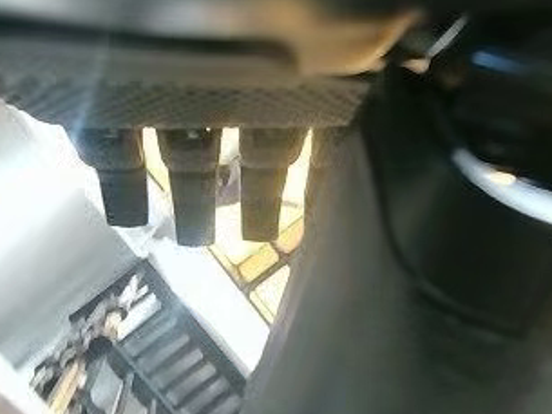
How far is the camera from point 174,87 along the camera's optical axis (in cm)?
7.2

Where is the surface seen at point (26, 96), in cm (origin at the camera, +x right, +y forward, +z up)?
(-3.3, 7.4, 1.4)

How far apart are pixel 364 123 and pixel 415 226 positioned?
13 millimetres

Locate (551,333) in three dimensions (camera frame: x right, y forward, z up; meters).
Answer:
(0.025, 0.051, -0.012)

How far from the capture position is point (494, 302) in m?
0.05

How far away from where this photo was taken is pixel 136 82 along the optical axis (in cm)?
6.9

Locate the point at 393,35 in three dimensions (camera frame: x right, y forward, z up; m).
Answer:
(0.011, 0.055, 0.016)

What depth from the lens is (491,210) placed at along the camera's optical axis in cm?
4.9

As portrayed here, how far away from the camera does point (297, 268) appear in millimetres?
68

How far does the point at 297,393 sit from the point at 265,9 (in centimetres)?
4.3

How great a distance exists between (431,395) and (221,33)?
0.04 meters

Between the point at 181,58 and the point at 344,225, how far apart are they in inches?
0.96

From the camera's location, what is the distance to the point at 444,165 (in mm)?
50

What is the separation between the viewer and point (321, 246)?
0.06 metres

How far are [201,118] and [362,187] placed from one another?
0.116ft

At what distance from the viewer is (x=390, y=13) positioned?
0.05 meters

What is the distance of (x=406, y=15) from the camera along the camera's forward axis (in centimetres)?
5.3
